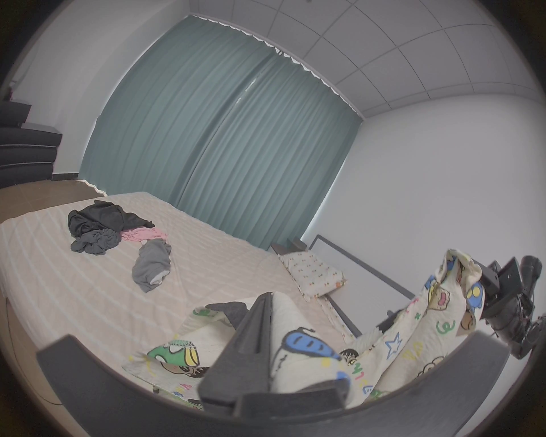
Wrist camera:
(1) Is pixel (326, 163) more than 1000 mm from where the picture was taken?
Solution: yep
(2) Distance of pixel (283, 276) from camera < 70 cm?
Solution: nope
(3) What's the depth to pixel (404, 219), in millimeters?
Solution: 891 mm
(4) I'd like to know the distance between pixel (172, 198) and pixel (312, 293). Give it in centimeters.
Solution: 175.1 cm
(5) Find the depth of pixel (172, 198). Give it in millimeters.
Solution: 1520 mm
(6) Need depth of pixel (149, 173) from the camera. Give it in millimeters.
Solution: 1401 mm
